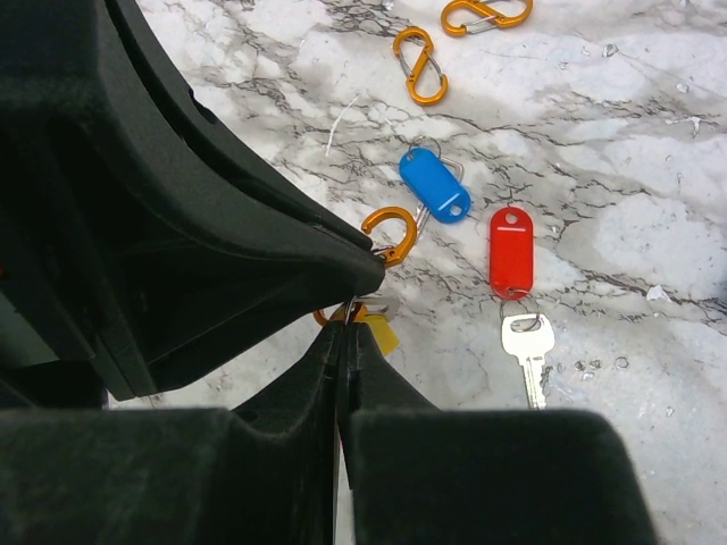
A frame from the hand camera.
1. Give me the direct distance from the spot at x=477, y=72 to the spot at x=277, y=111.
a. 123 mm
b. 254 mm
a.
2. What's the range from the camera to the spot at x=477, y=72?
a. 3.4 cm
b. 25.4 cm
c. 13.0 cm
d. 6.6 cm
b.
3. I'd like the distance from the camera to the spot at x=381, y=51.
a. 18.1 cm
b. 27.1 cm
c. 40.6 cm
b.
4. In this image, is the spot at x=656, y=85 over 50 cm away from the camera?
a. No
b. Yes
a.
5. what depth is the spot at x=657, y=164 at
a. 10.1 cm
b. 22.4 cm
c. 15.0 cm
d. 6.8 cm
b.
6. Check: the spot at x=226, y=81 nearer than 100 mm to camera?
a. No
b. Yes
a.
